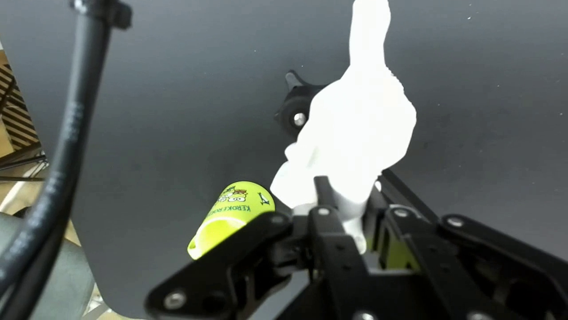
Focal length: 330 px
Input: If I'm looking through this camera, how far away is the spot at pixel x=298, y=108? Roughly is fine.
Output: Approximately 7 in
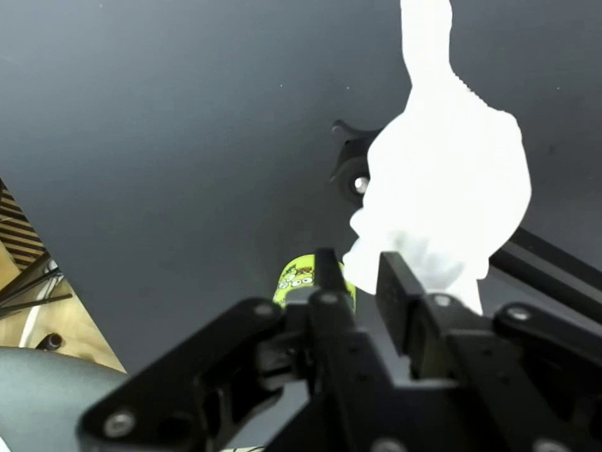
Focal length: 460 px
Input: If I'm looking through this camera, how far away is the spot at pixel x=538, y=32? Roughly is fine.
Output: Approximately 15 in
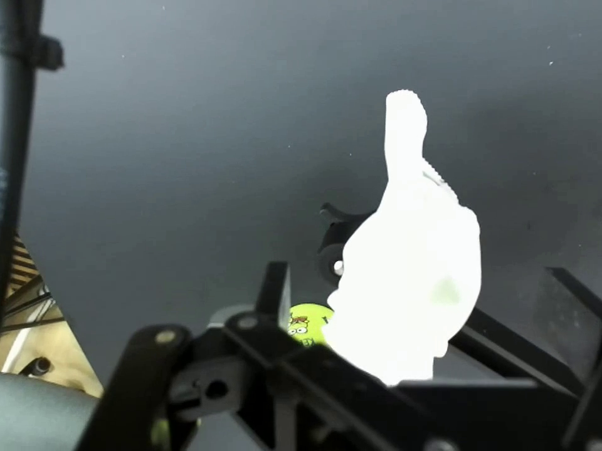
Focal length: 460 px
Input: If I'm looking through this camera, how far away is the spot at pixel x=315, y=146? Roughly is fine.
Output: Approximately 18 in
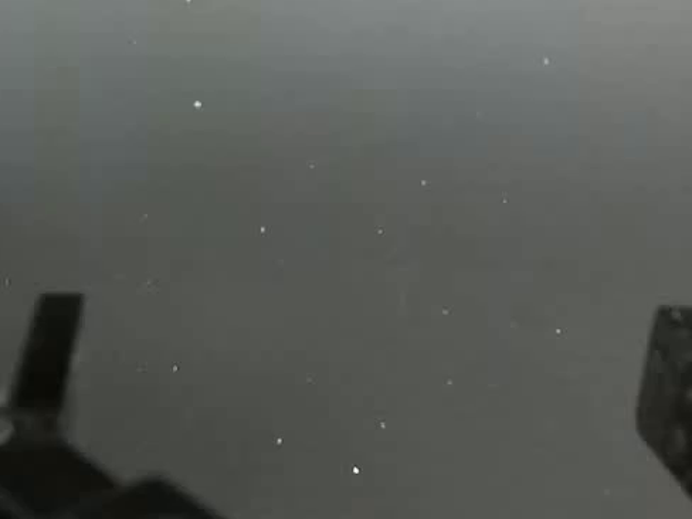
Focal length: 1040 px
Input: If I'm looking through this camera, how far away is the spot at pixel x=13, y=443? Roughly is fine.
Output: Approximately 4 in
